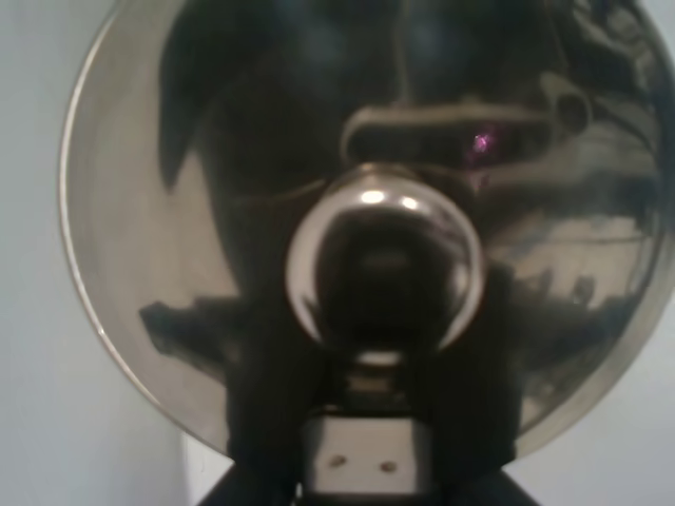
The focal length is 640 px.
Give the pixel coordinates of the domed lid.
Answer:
[159,211]

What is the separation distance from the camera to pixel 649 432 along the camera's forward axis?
232 mm

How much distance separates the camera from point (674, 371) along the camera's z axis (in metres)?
0.223

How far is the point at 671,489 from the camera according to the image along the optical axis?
0.758 feet
